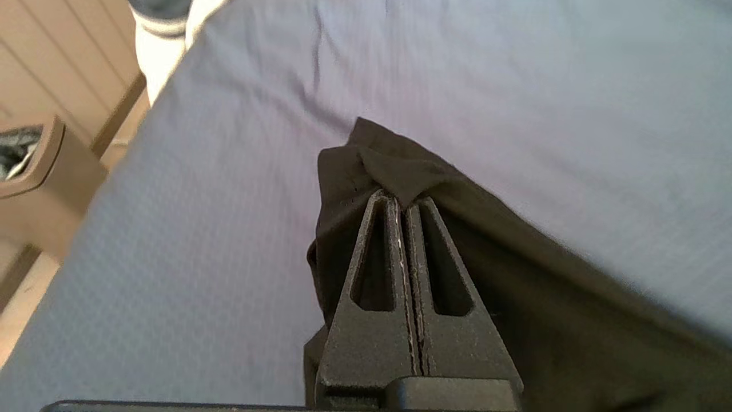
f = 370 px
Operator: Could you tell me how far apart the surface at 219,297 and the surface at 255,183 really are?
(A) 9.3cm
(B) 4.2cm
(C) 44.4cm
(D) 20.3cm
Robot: (A) 9.3cm
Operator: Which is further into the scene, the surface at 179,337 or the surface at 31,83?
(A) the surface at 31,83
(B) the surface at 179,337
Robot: (A) the surface at 31,83
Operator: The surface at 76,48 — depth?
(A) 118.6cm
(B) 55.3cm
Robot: (A) 118.6cm
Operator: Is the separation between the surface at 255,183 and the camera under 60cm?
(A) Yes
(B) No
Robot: (A) Yes
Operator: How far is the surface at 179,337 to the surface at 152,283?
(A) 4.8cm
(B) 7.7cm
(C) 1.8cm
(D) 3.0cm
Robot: (A) 4.8cm
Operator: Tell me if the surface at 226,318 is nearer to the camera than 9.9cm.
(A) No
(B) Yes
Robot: (A) No
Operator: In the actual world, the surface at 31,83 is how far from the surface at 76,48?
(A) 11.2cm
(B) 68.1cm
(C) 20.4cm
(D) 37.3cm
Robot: (C) 20.4cm
